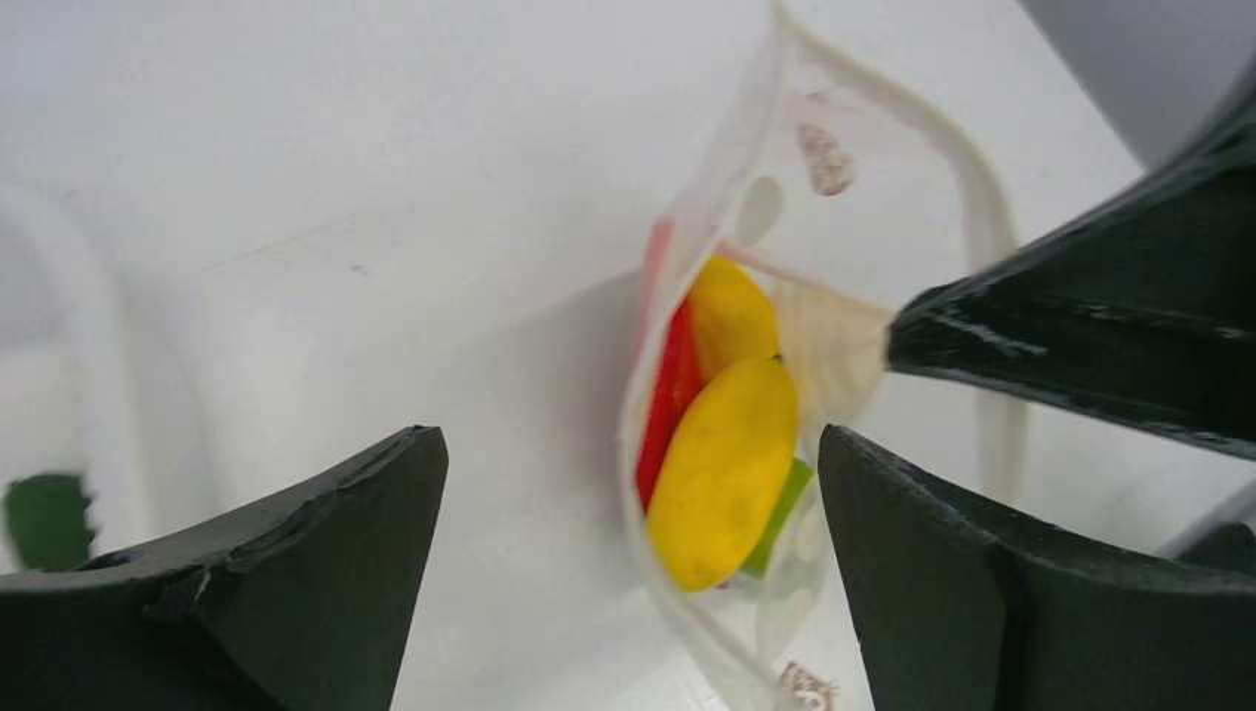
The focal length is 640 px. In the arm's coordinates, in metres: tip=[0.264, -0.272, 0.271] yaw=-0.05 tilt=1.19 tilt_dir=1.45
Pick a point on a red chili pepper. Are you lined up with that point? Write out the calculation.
Red chili pepper: pixel (677, 384)
Where the gripper would land if it went straight down: (558, 526)
Error right in the picture ~ 0.060 m
Error up in the picture ~ 0.074 m
Picture right, in the arm's axes = (cos(yaw), sin(yaw)) = (cos(-0.05), sin(-0.05)) = (0.999, -0.050)
Picture up, in the arm's axes = (-sin(yaw), cos(yaw)) = (0.050, 0.999)
Move = error right * picture right + error up * picture up = 0.060 * (0.999, -0.050) + 0.074 * (0.050, 0.999) = (0.064, 0.071) m
New position = tip + move = (0.264, -0.272) + (0.064, 0.071) = (0.328, -0.201) m
Length of the move = sqrt(0.064**2 + 0.071**2) = 0.096 m
Lined up (within 0.02 m)? 0.096 >= 0.02, so no
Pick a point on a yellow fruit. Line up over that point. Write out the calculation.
Yellow fruit: pixel (730, 451)
Where the gripper would land if it went straight down: (558, 526)
Error right in the picture ~ 0.079 m
Error up in the picture ~ 0.031 m
Picture right, in the arm's axes = (cos(yaw), sin(yaw)) = (cos(-0.05), sin(-0.05)) = (0.999, -0.050)
Picture up, in the arm's axes = (-sin(yaw), cos(yaw)) = (0.050, 0.999)
Move = error right * picture right + error up * picture up = 0.079 * (0.999, -0.050) + 0.031 * (0.050, 0.999) = (0.080, 0.027) m
New position = tip + move = (0.264, -0.272) + (0.080, 0.027) = (0.344, -0.245) m
Length of the move = sqrt(0.080**2 + 0.027**2) = 0.084 m
Already lined up (within 0.02 m)? 0.084 >= 0.02, so no
